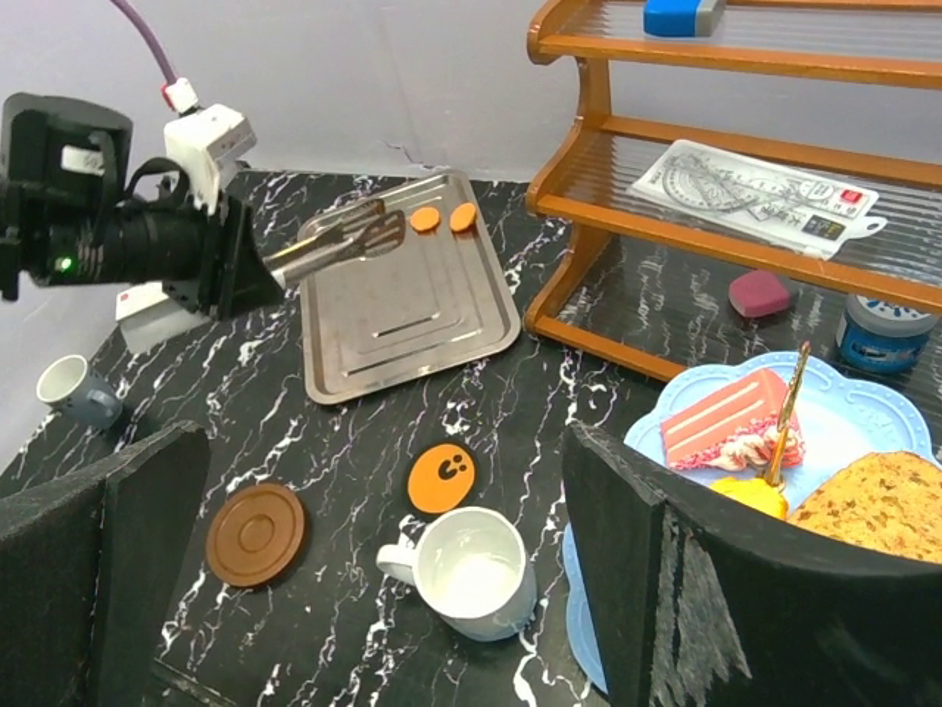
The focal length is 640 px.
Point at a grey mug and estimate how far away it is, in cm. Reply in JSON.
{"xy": [77, 389], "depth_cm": 75.4}
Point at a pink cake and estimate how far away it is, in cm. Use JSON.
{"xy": [721, 417], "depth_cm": 34.9}
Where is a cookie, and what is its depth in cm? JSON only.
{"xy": [894, 508], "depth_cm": 29.3}
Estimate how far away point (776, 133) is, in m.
0.64
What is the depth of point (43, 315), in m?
0.90
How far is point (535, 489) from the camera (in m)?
0.60
